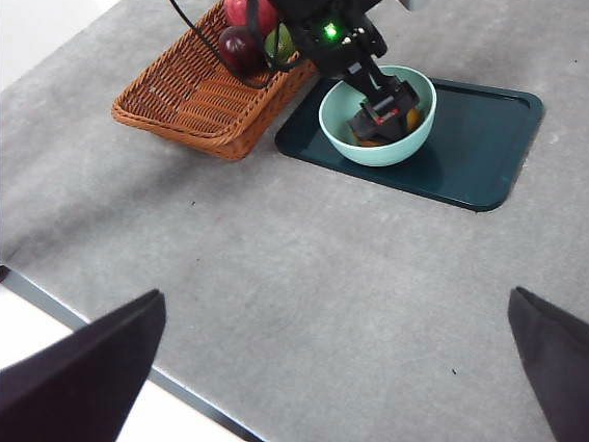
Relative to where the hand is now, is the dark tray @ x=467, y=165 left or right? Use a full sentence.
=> With respect to the fingers, the dark tray @ x=467, y=165 is located on the right.
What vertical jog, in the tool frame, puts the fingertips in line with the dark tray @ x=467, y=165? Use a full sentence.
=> In the tool frame, the vertical correction needed to align with the dark tray @ x=467, y=165 is 7.3 centimeters down.
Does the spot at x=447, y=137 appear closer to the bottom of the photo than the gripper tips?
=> No.
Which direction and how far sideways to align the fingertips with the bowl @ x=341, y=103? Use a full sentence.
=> The sideways correction needed to align the end effector with the bowl @ x=341, y=103 is 0.5 centimeters right.
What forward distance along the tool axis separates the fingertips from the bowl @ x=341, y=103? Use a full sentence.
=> In the pointing direction, the distance still to close between the jaws and the bowl @ x=341, y=103 is 39.5 centimeters.
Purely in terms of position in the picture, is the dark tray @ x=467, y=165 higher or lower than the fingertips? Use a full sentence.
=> The dark tray @ x=467, y=165 is higher in the picture.
